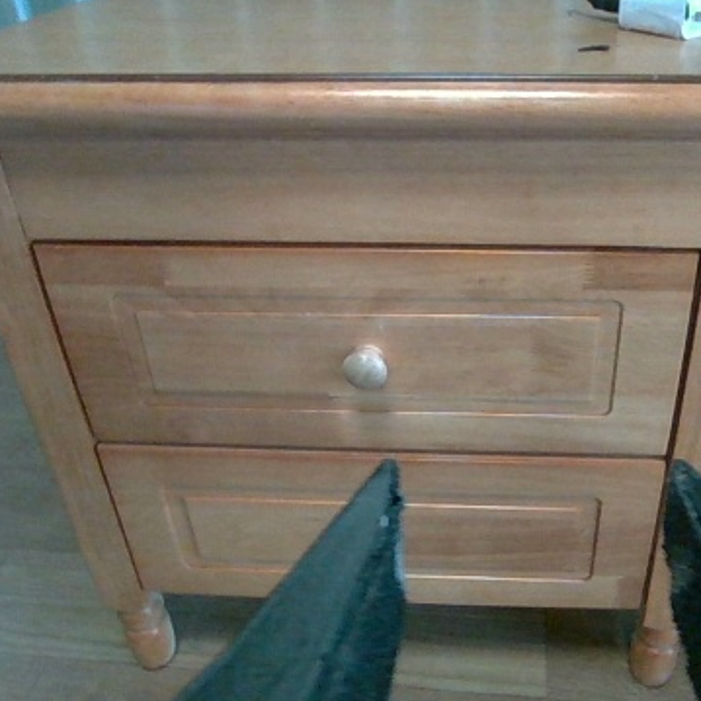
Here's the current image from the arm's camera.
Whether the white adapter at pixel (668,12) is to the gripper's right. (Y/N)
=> Y.
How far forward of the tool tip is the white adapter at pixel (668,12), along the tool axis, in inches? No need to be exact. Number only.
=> 15
